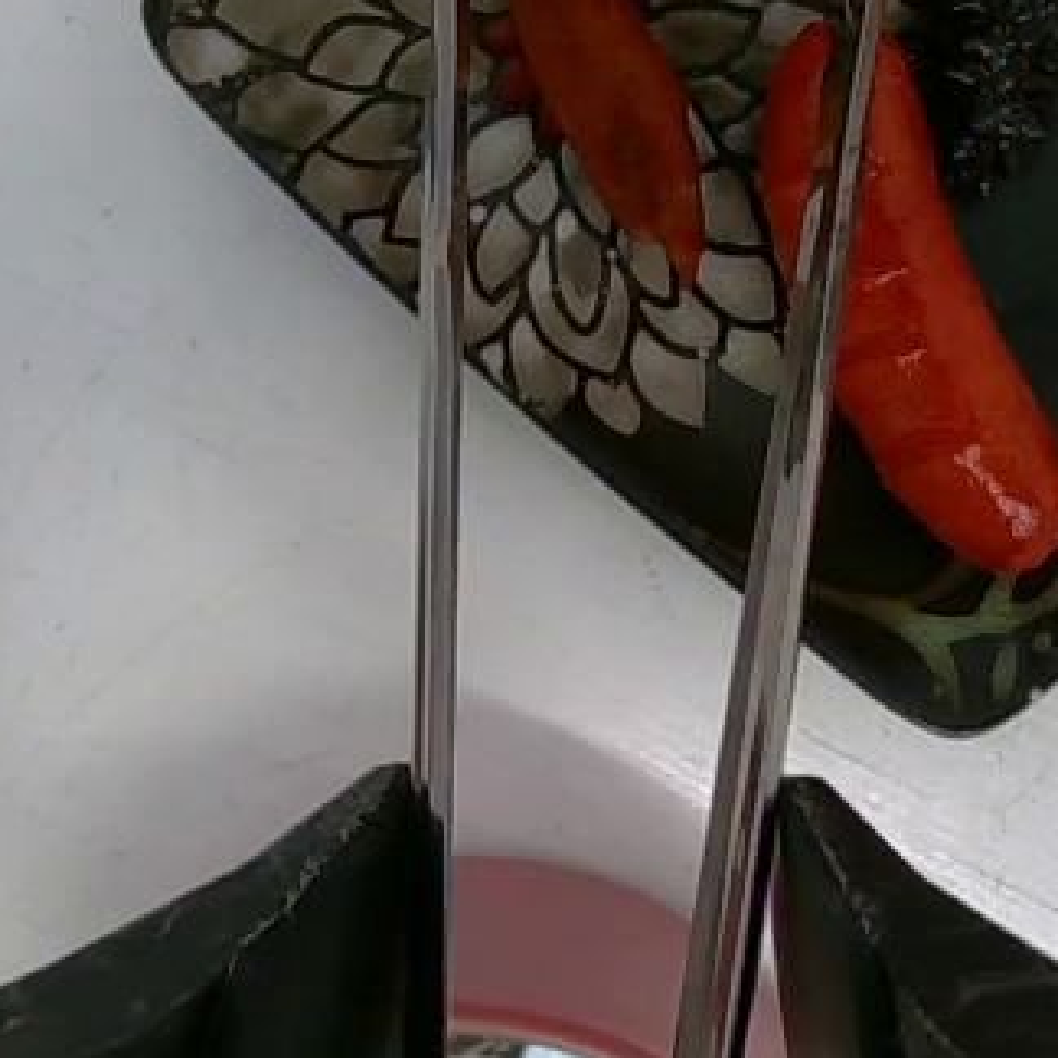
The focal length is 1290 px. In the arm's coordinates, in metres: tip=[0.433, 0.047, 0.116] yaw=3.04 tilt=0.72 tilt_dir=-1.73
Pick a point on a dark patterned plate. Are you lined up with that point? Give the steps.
Dark patterned plate: at (275, 27)
Where the gripper would land if it went straight down: (594, 659)
Gap right in the picture: about -0.051 m
Gap up in the picture: about 0.108 m
Picture right, in the arm's axes = (cos(yaw), sin(yaw)) = (cos(3.04), sin(3.04)) = (-0.995, 0.101)
Picture up, in the arm's axes = (-sin(yaw), cos(yaw)) = (-0.101, -0.995)
Move = gap right * picture right + gap up * picture up = -0.051 * (-0.995, 0.101) + 0.108 * (-0.101, -0.995) = (0.040, -0.113) m
New position = tip + move = (0.433, 0.047) + (0.040, -0.113) = (0.473, -0.066) m
Length of the move = sqrt(0.040^2 + (-0.113)^2) = 0.120 m
Lined up (within 0.02 m)? 0.120 >= 0.02, so no
